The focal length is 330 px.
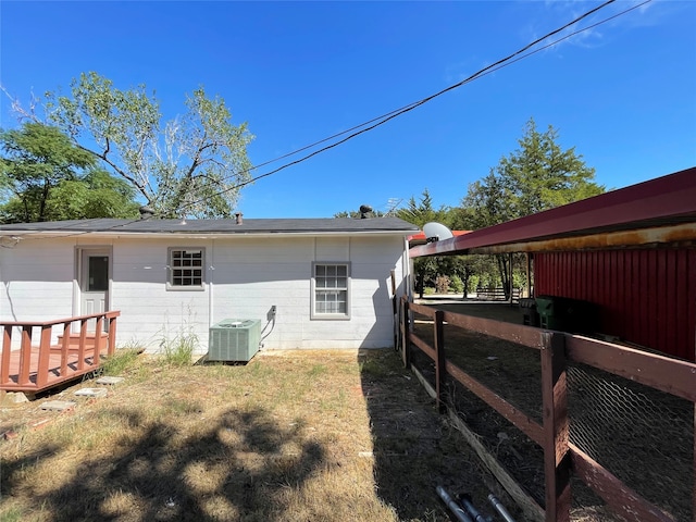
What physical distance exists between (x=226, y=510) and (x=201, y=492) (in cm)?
33

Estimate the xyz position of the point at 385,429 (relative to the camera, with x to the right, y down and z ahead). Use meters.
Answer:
(0.40, 1.80, 3.50)

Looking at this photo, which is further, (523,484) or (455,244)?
(455,244)

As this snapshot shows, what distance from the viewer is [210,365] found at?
241 inches

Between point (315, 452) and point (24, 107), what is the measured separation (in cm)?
2444

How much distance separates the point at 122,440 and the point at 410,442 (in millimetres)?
2861

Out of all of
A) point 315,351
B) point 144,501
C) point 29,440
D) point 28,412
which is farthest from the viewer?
point 315,351

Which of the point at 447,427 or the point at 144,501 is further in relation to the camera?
the point at 447,427

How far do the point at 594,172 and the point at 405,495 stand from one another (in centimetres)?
2684

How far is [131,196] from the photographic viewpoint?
784 inches

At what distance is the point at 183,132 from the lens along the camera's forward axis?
812 inches

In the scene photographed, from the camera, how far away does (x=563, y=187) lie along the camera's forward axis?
22.6m

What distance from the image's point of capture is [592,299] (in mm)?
8062

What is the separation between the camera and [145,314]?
7.30m

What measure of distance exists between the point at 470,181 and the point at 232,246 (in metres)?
25.5

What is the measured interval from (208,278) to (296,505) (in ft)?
19.4

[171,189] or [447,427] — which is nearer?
[447,427]

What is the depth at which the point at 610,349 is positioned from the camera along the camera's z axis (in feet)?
4.86

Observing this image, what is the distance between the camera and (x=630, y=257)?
6801 millimetres

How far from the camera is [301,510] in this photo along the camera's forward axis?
89.6 inches

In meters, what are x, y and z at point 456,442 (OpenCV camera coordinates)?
(1.04, 1.75, 3.15)

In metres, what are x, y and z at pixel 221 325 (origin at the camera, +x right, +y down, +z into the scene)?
(-2.50, 1.27, 6.44)

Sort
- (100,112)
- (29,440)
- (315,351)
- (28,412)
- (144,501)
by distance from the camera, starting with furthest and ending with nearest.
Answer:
(100,112), (315,351), (28,412), (29,440), (144,501)
